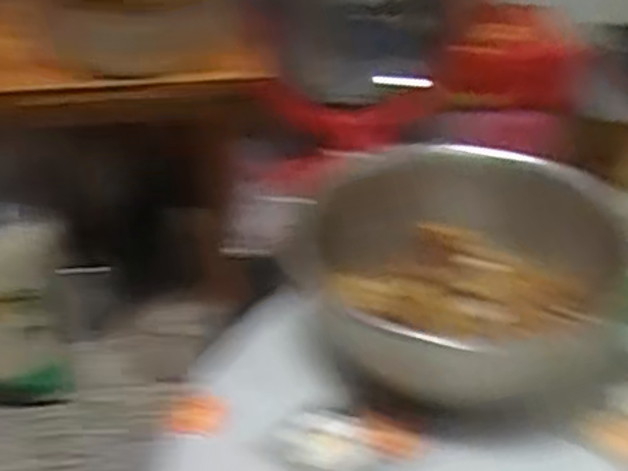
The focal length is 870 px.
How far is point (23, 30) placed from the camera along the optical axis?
107.3 cm

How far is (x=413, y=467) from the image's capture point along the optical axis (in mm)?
758

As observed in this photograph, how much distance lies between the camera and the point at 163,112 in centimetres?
128.5

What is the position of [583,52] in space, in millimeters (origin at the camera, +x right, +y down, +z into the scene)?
(578, -392, 1858)

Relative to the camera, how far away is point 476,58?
173.2 centimetres

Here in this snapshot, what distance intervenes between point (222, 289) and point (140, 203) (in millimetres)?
240

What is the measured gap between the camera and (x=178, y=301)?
1.622 metres

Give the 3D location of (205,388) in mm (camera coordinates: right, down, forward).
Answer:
(-105, 148, 849)

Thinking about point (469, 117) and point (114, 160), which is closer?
point (114, 160)

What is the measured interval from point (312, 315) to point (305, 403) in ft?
0.273

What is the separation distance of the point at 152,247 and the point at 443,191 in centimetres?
72.2

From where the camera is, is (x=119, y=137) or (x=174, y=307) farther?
(x=174, y=307)

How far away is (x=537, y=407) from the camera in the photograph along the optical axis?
0.797 metres

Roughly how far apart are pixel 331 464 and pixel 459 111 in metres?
1.108

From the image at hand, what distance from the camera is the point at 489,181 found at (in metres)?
0.943

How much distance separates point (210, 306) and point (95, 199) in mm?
313

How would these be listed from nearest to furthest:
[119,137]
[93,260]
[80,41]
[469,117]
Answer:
[80,41]
[119,137]
[93,260]
[469,117]

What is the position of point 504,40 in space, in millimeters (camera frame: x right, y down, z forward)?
(386, -396, 1761)

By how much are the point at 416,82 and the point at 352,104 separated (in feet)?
0.407

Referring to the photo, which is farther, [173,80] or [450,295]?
[173,80]

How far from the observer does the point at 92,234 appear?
4.928 feet

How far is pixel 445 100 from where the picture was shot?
1.713 metres

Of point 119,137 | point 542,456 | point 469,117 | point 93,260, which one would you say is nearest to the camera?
point 542,456
